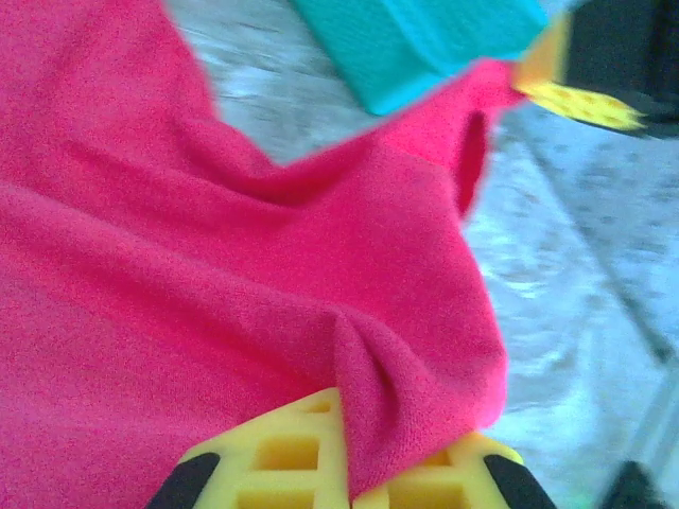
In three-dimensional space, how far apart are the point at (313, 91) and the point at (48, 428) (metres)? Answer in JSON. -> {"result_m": 0.329}
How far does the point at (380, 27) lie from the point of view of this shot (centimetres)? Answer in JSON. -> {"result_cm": 34.0}
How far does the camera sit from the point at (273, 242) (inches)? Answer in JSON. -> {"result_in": 9.9}
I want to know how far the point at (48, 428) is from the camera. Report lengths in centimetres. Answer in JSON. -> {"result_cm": 19.7}
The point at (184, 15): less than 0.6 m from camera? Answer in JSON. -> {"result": true}
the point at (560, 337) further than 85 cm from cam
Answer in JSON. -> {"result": false}
